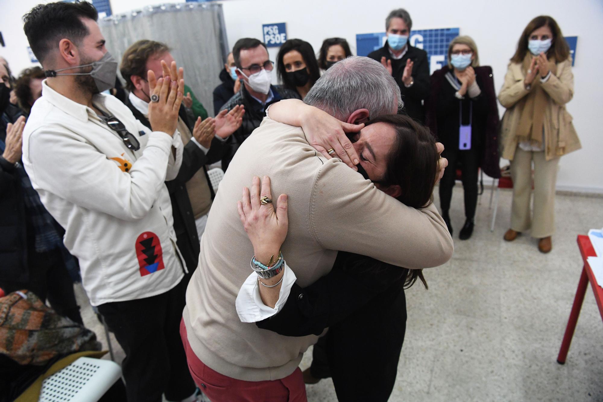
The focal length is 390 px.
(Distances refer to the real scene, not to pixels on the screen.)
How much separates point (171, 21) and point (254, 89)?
2574 mm

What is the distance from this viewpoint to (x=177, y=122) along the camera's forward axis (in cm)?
161

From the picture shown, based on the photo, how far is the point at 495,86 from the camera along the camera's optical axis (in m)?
4.12

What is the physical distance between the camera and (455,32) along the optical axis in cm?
400

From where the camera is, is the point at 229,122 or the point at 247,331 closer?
the point at 247,331

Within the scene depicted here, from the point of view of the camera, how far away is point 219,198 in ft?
3.37

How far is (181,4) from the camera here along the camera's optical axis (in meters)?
4.29

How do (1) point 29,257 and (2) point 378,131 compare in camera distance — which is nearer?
(2) point 378,131

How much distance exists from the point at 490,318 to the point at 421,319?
1.37 ft

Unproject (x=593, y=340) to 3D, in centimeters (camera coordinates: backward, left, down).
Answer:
(-219, -165, 79)

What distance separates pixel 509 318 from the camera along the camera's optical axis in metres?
2.41

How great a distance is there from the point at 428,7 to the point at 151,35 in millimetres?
3046

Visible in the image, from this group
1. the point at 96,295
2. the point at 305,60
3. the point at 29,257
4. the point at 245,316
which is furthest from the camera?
the point at 305,60

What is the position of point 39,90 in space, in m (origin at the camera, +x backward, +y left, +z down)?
(-2.33, 1.58, -0.67)

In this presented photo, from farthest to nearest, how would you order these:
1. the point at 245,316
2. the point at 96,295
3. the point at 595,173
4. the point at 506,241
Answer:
the point at 595,173
the point at 506,241
the point at 96,295
the point at 245,316

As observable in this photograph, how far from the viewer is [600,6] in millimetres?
3510

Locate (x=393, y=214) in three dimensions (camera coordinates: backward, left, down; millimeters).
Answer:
(-857, -203, 31)

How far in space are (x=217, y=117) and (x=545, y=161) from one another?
2.59 m

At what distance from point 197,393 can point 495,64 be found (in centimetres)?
403

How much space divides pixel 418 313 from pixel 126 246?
1884 mm

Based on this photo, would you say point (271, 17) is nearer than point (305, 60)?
No

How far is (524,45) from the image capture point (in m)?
2.99

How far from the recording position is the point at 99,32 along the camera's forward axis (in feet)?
4.90
